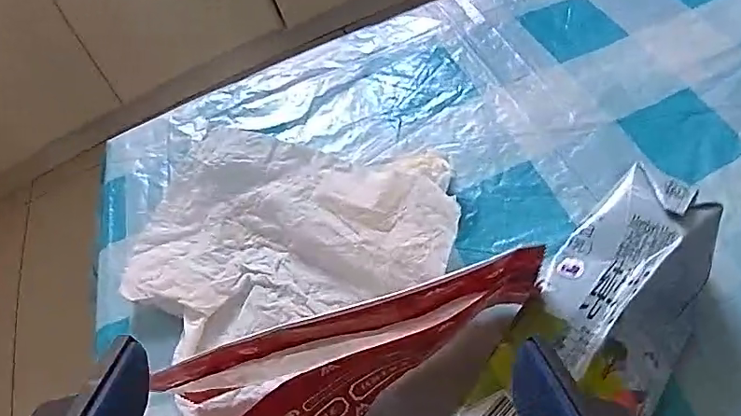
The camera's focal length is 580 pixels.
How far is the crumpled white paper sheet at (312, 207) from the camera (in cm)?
29.8
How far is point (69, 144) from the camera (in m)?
1.15
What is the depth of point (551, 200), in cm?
25.7
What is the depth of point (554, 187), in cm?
26.0
